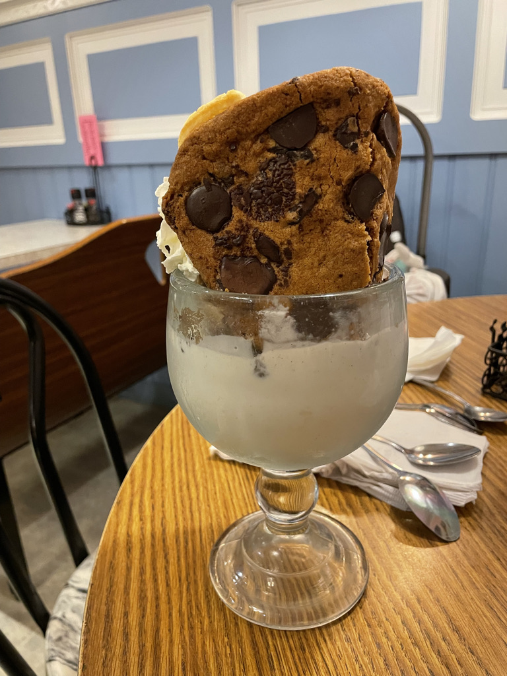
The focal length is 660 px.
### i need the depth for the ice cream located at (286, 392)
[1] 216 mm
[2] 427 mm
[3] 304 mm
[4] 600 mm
[3]

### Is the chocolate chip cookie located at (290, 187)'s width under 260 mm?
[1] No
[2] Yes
[2]

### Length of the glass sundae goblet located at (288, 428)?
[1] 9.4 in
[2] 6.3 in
[2]

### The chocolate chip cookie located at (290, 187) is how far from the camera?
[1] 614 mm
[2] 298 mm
[2]

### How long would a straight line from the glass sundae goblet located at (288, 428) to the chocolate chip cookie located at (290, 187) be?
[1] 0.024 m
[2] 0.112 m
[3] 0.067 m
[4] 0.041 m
[2]

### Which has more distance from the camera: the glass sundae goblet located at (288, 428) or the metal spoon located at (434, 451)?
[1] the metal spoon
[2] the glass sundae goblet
[1]

